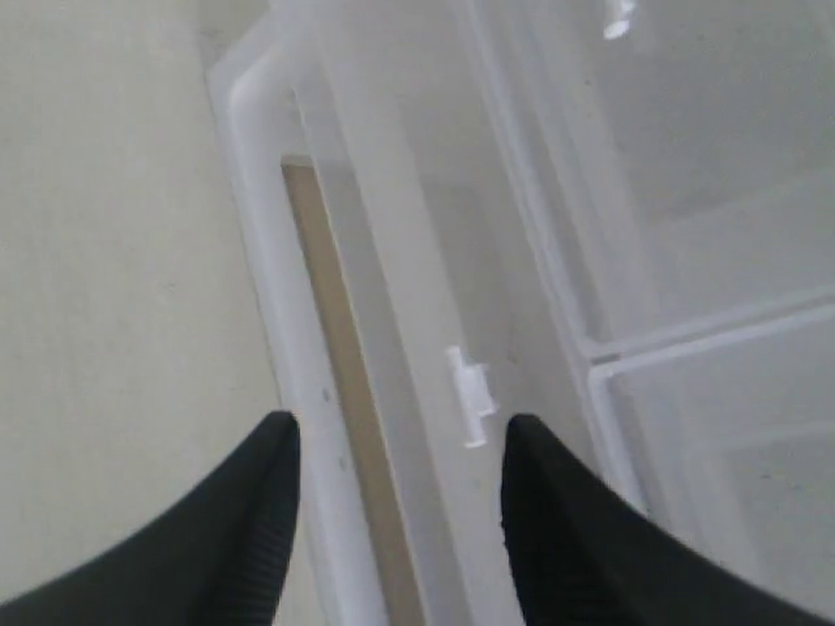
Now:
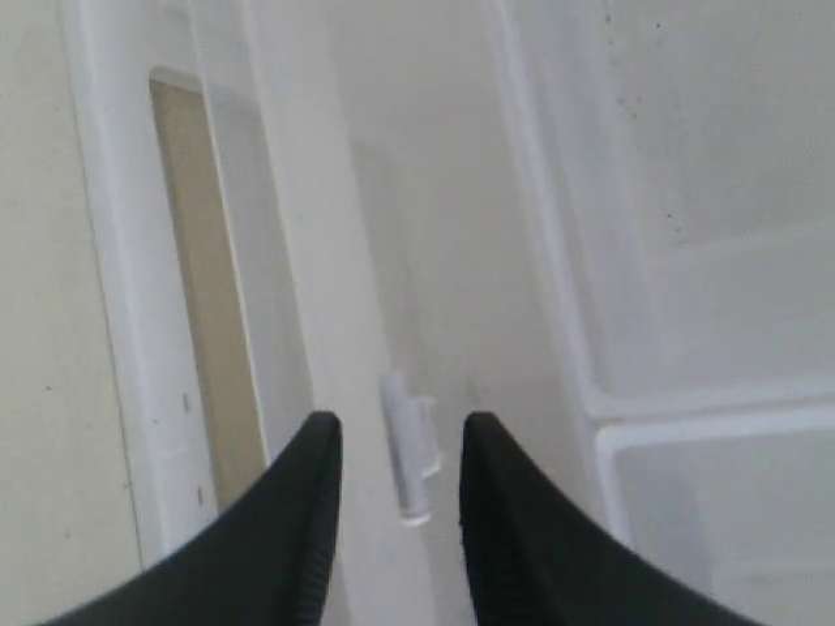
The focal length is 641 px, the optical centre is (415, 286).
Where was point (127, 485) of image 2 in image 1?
hidden
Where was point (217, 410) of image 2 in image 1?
[349, 402]
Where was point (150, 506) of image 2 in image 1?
[307, 471]
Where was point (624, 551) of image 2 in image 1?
on the gripper
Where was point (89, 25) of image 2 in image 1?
[236, 132]
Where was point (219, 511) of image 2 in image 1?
[357, 478]
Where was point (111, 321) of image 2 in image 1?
[269, 340]
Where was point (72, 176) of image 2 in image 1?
[235, 240]
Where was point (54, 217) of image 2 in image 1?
[226, 270]
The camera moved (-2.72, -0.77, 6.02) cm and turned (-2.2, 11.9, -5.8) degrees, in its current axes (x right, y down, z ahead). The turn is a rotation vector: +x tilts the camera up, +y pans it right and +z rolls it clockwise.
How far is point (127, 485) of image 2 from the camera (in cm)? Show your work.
In image 1: hidden, so can't triangulate
Depth by eye ~ 19.9 cm
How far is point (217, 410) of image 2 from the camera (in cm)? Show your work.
In image 1: (349, 402)
Lens distortion: small
Without the rotation = (349, 402) rotated by (2.2, -11.9, 5.8) degrees = (200, 367)
Parallax in y = 367 - 410 = -43 px
Pixels from centre = 367 - 286 = 81 px
Depth = (focal length * move down - pixels from centre * move ahead) / parallax = (641 * (-0.77) - 81 * 6.02) / (-43) = (-493.57 - 487.62) / (-43) = -981.19 / (-43) = 22.8 cm
